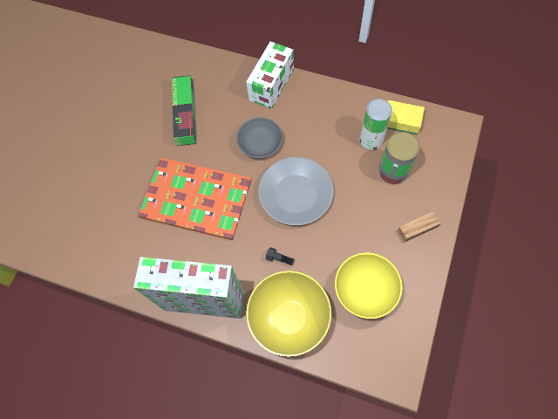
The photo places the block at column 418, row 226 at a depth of 104.4 cm.
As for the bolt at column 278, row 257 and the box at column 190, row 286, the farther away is the bolt.
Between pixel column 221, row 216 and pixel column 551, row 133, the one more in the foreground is pixel column 221, row 216.
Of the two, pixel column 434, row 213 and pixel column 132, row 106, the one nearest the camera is pixel column 434, row 213.
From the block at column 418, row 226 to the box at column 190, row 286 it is 50.0 cm.
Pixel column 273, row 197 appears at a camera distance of 110.1 cm.
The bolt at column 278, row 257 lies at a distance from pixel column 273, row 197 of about 14.2 cm.
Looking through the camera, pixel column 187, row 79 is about 119.2 cm away.
